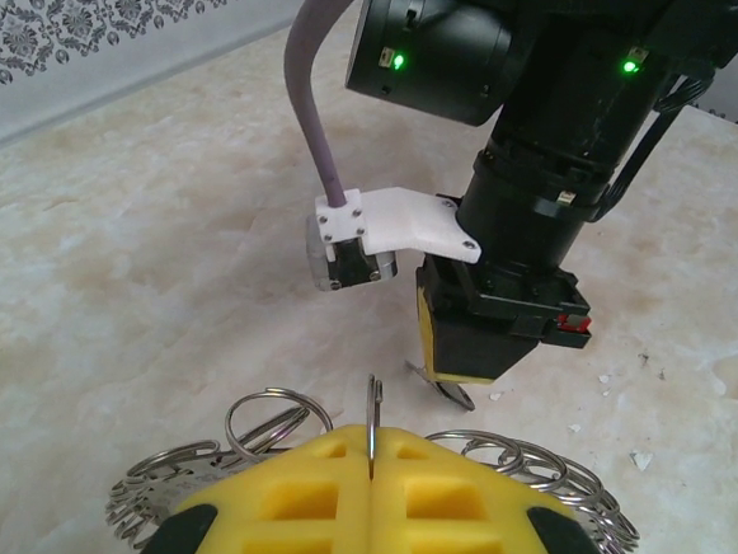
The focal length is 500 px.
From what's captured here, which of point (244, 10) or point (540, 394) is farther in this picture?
point (244, 10)

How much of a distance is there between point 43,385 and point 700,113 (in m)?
0.71

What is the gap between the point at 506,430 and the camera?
12.93 inches

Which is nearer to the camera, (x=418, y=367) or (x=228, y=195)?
(x=418, y=367)

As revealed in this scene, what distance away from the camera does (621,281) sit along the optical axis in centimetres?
41.4

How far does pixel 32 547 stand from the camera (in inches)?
10.80

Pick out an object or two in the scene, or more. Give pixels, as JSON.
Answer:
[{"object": "purple cable", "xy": [304, 102]}, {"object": "thin steel keyring", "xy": [374, 407]}, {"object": "single flat key", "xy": [443, 389]}]

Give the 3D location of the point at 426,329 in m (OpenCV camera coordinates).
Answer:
(0.031, 0.028, 0.268)

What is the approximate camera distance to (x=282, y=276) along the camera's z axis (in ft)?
1.32

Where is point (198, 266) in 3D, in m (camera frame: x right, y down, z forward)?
(-0.138, -0.009, 0.406)

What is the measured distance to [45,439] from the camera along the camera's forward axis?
31.2cm

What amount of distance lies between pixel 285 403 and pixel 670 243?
0.36 metres

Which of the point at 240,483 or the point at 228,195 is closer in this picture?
the point at 240,483

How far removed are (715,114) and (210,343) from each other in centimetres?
68.5

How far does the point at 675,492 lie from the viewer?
0.31 metres

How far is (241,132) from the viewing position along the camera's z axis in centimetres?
52.2

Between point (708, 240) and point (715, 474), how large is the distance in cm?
22.5

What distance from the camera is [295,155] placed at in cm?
50.2
